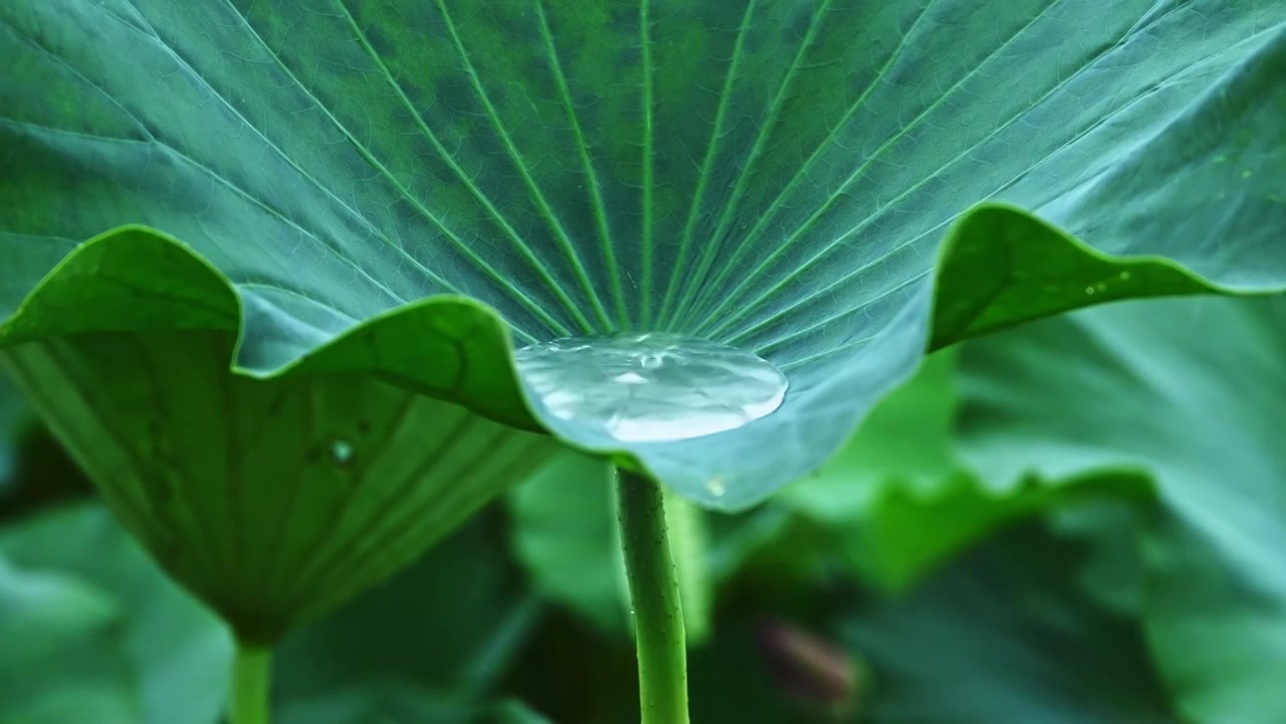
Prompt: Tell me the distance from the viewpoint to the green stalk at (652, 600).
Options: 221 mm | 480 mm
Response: 480 mm

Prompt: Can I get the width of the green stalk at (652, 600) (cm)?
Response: 1.0 cm

